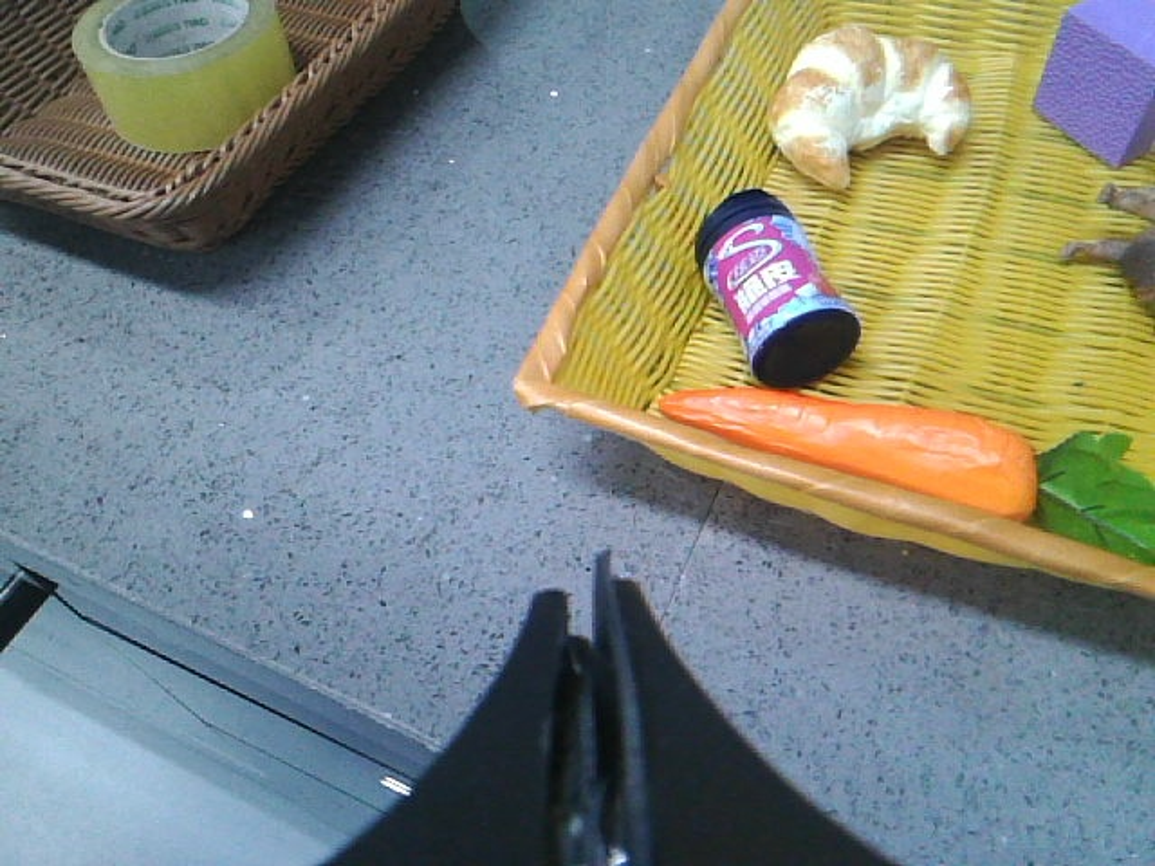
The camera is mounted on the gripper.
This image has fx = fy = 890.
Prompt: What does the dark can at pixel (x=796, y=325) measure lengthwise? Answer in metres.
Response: 0.088 metres

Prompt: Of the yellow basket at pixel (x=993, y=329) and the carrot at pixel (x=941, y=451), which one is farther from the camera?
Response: The yellow basket

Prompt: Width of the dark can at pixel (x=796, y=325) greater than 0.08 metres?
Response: Nope

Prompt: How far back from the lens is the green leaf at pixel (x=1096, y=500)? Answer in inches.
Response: 12.1 inches

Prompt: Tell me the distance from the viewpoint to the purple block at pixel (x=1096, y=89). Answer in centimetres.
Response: 44.0 centimetres

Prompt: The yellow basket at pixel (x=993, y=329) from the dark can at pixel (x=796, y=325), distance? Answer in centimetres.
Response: 11.4 centimetres

